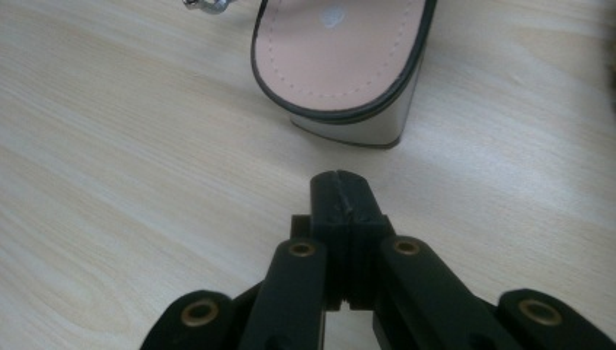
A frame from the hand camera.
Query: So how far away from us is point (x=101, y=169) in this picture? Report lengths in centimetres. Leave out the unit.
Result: 16.6
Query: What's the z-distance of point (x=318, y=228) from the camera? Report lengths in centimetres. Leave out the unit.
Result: 7.7
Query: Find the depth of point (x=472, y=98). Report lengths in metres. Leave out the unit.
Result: 0.131
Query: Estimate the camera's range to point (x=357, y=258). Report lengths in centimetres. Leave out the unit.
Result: 7.7
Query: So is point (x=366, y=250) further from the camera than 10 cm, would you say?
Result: Nope.
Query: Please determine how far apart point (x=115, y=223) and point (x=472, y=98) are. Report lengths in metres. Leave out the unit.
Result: 0.179
